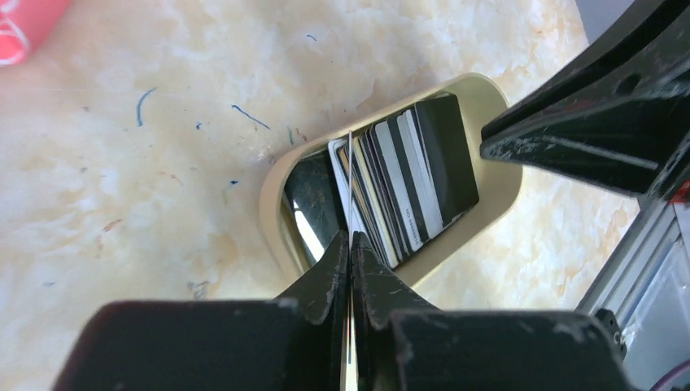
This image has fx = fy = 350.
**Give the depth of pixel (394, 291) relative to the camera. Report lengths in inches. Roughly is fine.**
3

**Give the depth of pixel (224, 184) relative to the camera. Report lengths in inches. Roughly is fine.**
8

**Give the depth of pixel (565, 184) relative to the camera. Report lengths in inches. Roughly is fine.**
14

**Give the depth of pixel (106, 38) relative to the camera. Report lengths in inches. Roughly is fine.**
7

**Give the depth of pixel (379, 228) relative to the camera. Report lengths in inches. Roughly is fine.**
9

